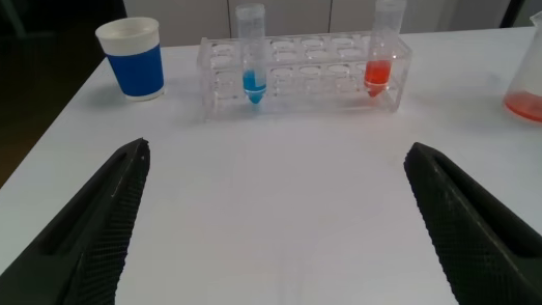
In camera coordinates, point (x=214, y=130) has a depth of 40 cm.
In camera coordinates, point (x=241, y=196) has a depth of 31 cm.
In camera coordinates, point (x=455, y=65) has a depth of 51 cm.
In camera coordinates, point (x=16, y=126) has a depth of 177 cm.
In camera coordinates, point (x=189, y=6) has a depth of 121 cm.
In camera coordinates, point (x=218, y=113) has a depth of 42 cm.
